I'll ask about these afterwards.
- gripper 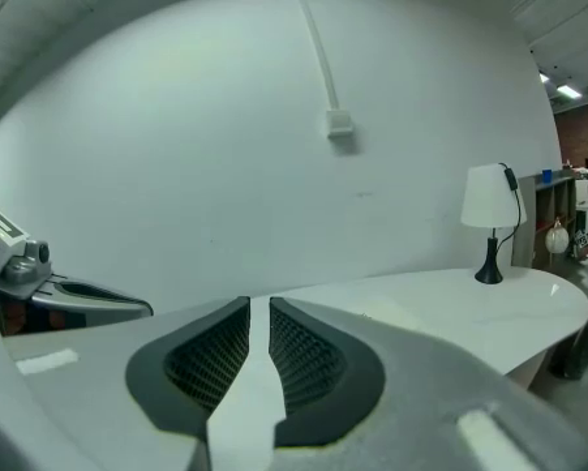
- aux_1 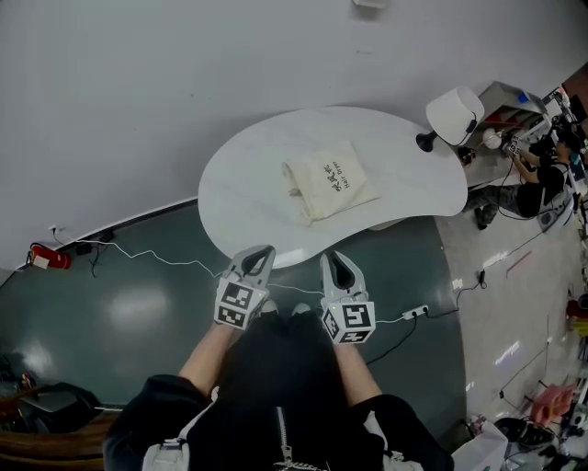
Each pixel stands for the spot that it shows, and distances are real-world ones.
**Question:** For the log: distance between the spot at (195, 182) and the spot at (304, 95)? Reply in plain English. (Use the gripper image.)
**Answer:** Measured point to point, the spot at (195, 182) and the spot at (304, 95) are 51.9cm apart.

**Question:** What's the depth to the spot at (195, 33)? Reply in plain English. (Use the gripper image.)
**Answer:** The camera depth at the spot at (195, 33) is 50.7cm.

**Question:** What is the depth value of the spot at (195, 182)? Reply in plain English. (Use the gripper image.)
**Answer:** The camera's distance to the spot at (195, 182) comes out to 64.4cm.

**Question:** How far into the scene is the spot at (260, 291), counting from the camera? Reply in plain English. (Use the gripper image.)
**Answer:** The spot at (260, 291) is at a depth of 73.6cm.

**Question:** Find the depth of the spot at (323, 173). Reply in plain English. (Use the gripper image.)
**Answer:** From the look of it, the spot at (323, 173) is 66.9cm from the camera.

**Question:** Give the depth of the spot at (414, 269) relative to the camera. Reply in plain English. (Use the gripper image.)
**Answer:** Seen from the camera, the spot at (414, 269) lies at a depth of 76.0cm.

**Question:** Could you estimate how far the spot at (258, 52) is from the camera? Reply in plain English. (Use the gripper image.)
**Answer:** The camera's distance to the spot at (258, 52) comes out to 55.8cm.

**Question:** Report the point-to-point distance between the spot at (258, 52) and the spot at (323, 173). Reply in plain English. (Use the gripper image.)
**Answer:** The distance separating the spot at (258, 52) and the spot at (323, 173) is roughly 54.9cm.

